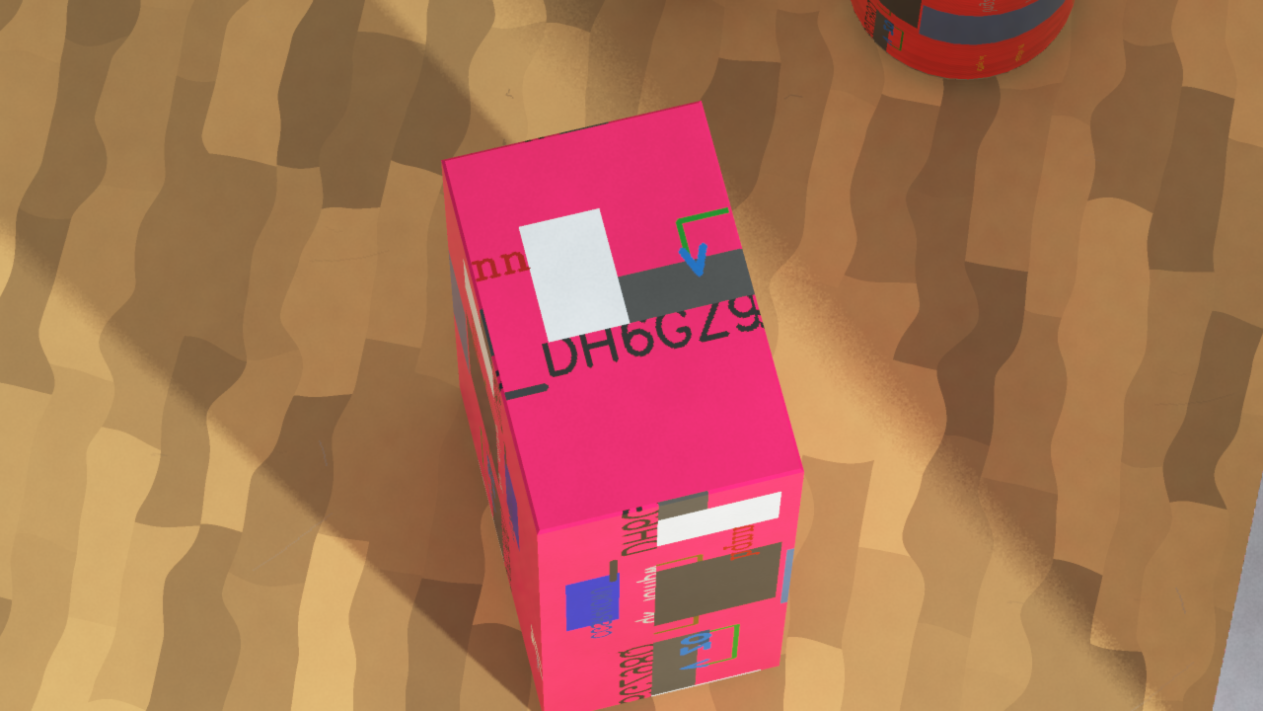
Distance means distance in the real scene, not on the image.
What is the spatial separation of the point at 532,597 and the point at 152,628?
5.37 inches

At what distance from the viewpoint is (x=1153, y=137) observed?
1338mm

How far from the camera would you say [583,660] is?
123.1 centimetres

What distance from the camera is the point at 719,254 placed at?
1.146 metres

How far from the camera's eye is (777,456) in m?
1.128

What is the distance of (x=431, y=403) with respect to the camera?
130.9cm

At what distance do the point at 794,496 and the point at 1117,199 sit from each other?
0.225 meters

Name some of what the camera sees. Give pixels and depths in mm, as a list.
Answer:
- box [623,408]: 1132 mm

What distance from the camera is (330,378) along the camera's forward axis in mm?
1311

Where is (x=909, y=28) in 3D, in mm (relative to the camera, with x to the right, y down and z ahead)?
(77, -91, 1316)

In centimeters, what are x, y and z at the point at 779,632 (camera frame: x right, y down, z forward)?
(3.9, 7.3, 125.3)

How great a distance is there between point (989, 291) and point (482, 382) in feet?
0.607

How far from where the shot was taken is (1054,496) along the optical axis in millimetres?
1301

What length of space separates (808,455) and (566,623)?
0.435ft

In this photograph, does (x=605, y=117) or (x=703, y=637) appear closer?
(x=703, y=637)

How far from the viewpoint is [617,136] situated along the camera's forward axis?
115.6 centimetres

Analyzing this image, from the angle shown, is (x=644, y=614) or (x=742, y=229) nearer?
(x=644, y=614)
